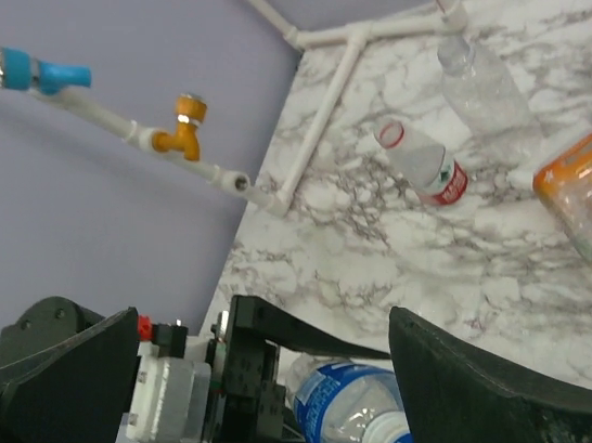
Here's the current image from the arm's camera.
### If I poke the right side of the blue-labelled bottle at (x=346, y=405), as seen in the image, does it move closer to the plain bottle at (x=478, y=87)?
no

### Does the plain bottle at (x=478, y=87) miss out on being the less distant of it and the blue-labelled bottle at (x=346, y=405) from the lens?
yes

### If you stood in front of the camera looking at it, would the plain bottle at (x=478, y=87) be on your left?
yes

### Suppose the image is a map with north at the top. Is the blue-labelled bottle at (x=346, y=405) north of the plain bottle at (x=478, y=87)?
no

